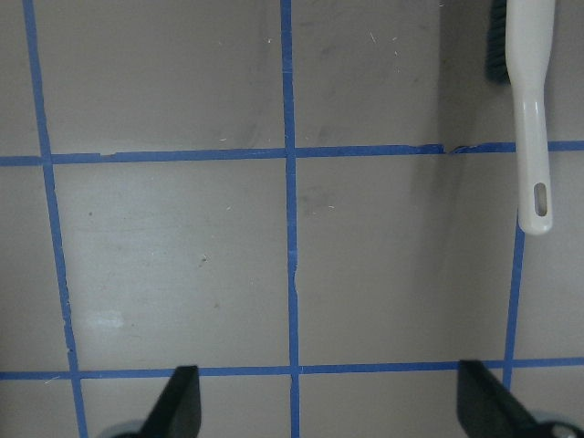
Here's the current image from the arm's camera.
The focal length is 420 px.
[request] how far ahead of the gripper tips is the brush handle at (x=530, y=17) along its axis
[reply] 8.4 inches.
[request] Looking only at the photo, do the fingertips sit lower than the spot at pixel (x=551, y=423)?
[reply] No.
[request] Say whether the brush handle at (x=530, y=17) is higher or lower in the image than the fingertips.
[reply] Higher.
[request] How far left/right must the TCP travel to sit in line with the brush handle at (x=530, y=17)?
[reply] 7.2 inches right.
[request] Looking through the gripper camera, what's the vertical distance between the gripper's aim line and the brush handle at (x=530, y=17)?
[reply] 8.1 inches up.
